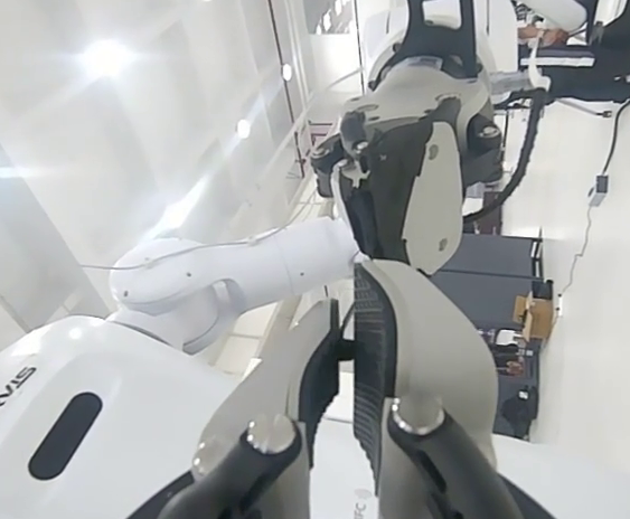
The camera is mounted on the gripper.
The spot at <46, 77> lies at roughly 4.5 metres from the camera.
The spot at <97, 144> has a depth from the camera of 4.9 metres.
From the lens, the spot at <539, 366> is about 4.4 metres away.
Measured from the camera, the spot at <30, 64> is 4.4 metres away.
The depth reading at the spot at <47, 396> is 0.4 metres.
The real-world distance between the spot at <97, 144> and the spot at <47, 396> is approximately 5.0 metres.
